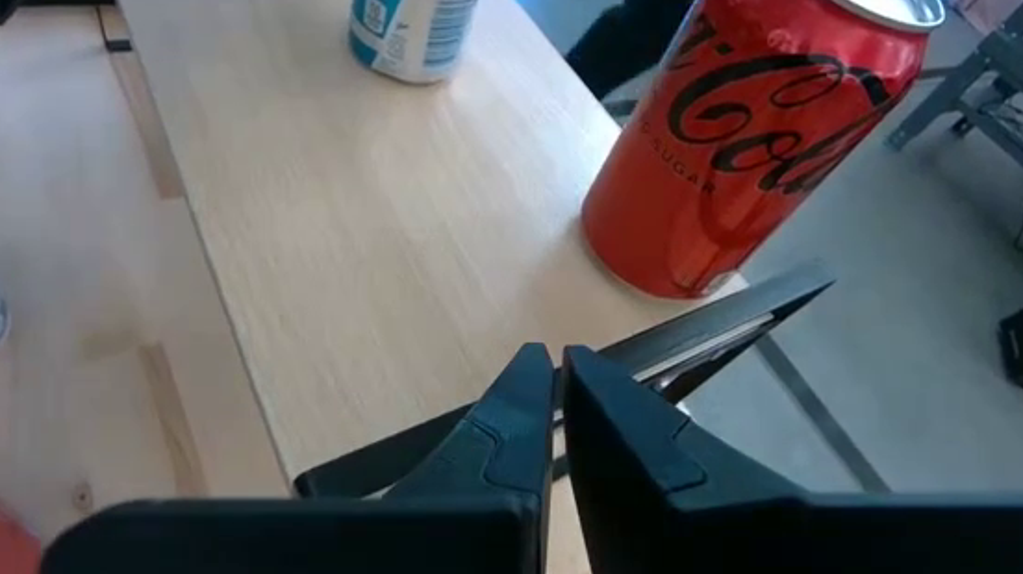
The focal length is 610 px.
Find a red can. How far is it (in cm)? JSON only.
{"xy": [758, 121], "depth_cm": 16.9}
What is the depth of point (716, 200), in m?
0.192
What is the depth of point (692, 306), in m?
0.238
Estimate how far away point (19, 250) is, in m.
0.322
